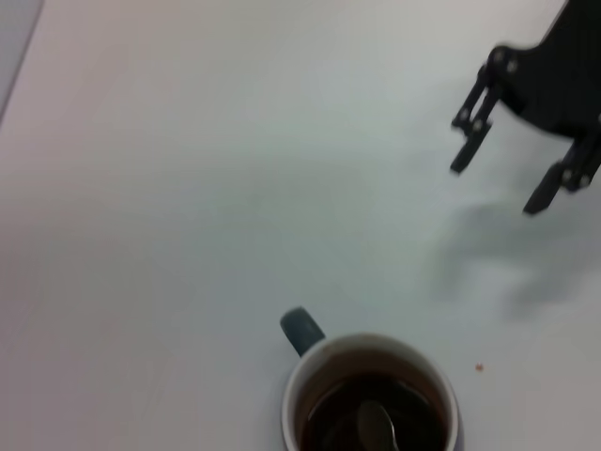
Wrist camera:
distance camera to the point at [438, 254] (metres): 0.388
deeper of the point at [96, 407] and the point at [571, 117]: point at [96, 407]
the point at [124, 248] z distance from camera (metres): 0.432
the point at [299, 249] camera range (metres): 0.407
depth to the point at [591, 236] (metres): 0.378
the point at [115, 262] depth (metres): 0.427
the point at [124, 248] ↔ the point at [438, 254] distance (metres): 0.229
